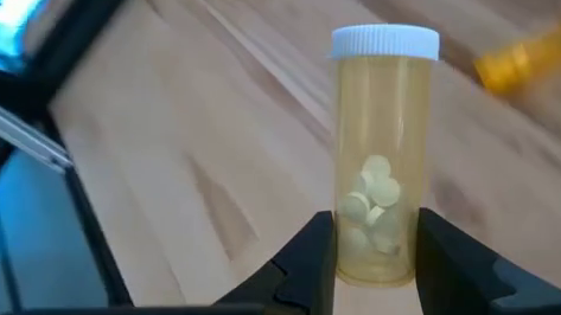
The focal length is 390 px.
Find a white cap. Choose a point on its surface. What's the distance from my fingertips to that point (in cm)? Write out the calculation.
Where the fingertips would meet: pixel (375, 225), depth: about 10.9 cm
White cap: pixel (371, 39), depth: about 8.6 cm
Ahead = object depth - fingertip depth = 8.6 - 10.9 = -2.3 cm
Right of the fingertips: about -0.3 cm
Down from the fingertips: about -4.6 cm
Straight-line distance = sqrt(ahead^2 + right^2 + down^2) = sqrt((-2.3)^2 + (-0.3)^2 + (-4.6)^2) = 5.2 cm
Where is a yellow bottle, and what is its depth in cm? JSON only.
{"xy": [527, 59], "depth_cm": 22.3}
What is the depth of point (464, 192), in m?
0.227
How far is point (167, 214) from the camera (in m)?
0.333
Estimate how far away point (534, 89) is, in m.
0.224
